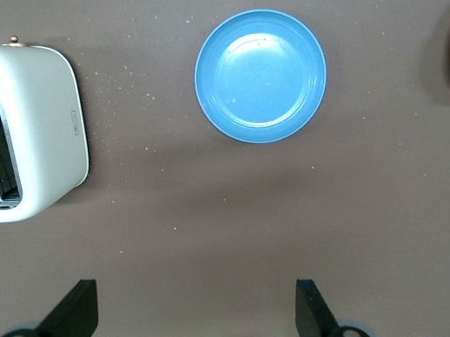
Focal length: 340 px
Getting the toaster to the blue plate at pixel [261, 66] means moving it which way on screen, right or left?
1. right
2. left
1

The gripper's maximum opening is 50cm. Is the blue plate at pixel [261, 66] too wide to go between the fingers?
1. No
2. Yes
1

